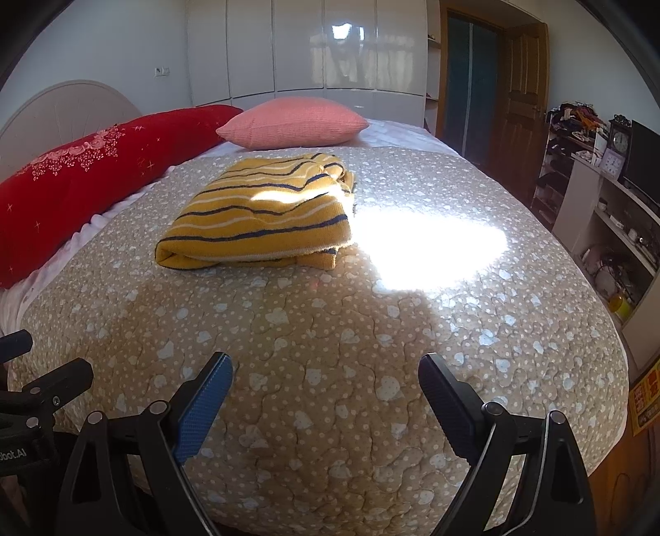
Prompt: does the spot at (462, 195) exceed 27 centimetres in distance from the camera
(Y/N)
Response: Y.

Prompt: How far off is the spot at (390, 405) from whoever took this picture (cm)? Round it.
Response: 15 centimetres, roughly.

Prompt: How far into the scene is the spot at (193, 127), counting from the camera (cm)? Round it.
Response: 67 centimetres or so.

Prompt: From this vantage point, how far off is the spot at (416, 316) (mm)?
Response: Close to 196 millimetres.

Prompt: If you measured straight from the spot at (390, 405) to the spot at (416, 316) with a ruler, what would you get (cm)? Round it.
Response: Straight line: 8 centimetres.

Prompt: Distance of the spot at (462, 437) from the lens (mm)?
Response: About 64 millimetres from the camera.

